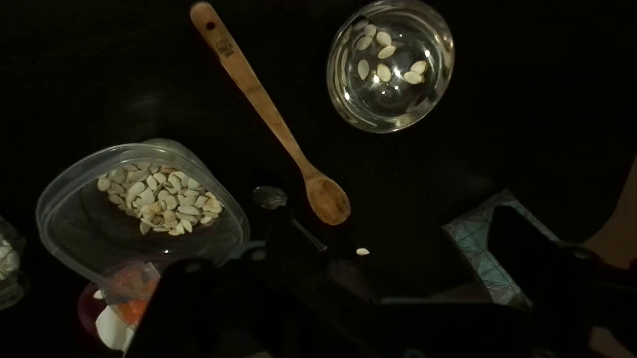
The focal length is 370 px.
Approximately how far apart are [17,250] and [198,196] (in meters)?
0.208

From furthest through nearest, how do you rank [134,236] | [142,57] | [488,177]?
[488,177] > [134,236] > [142,57]

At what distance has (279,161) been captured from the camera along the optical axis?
42.7 cm

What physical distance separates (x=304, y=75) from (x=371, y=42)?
0.247ft

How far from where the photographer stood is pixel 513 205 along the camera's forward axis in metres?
0.524

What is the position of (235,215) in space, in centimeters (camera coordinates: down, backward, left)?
(3.4, -35.1, 8.3)

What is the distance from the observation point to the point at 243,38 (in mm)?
343

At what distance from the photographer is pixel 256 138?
404mm

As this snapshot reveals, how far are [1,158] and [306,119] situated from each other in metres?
0.303

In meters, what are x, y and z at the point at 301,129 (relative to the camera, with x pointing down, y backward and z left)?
(-0.057, -0.410, 0.023)

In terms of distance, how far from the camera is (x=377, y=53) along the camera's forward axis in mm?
372

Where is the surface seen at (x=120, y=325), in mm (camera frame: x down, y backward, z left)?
(188, -473, 261)

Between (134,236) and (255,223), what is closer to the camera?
(134,236)

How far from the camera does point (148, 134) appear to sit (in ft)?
1.231

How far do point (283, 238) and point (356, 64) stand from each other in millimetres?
284

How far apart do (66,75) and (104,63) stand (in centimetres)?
3.5

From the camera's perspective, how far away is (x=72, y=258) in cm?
34.4

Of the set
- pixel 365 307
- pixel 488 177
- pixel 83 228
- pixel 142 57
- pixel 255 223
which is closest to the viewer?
pixel 365 307

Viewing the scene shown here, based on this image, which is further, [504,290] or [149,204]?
[504,290]

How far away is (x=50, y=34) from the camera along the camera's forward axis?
12.14 inches

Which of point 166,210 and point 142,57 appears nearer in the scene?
point 142,57

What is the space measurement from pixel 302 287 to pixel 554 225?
64.9cm

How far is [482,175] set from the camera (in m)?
0.509
